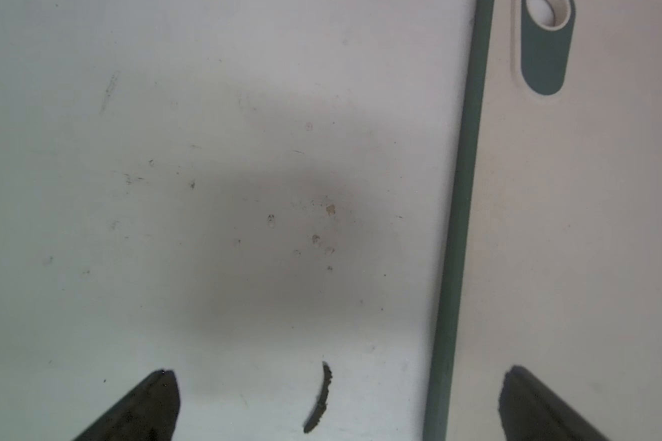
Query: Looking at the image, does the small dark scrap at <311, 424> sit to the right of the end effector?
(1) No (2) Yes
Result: 1
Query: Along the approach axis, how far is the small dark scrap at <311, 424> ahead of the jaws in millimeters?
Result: 22mm
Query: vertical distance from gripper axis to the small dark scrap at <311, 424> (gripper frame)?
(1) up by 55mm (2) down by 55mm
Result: 2
